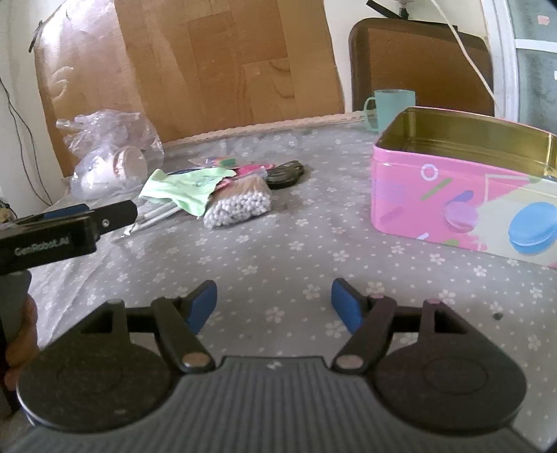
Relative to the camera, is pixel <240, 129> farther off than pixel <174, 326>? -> yes
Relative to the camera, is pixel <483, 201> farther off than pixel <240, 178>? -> no
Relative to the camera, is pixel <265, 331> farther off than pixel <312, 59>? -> no
